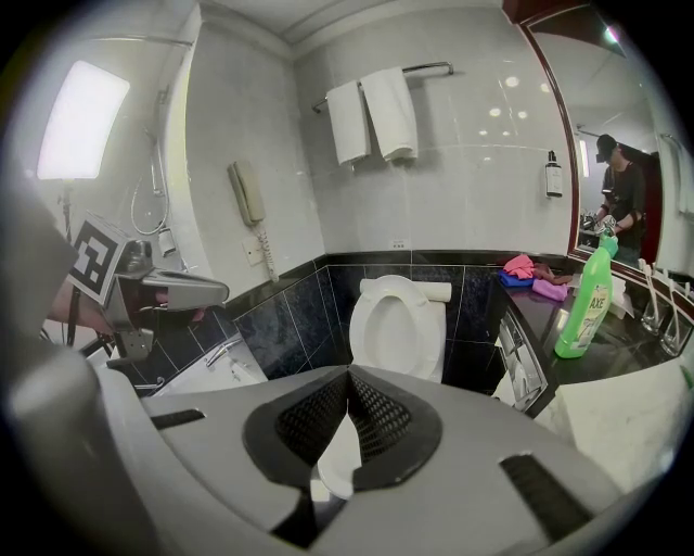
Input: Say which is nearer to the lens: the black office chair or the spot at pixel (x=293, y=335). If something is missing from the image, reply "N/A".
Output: N/A
Input: I'd like to know the distance between the spot at pixel (x=350, y=253) and the spot at pixel (x=396, y=335). Use cm.
Output: 45
Input: Find the seat. Give the pixel, then the depth in cm. If something is missing from the image, reply "N/A".
Output: (x=398, y=323), 60 centimetres
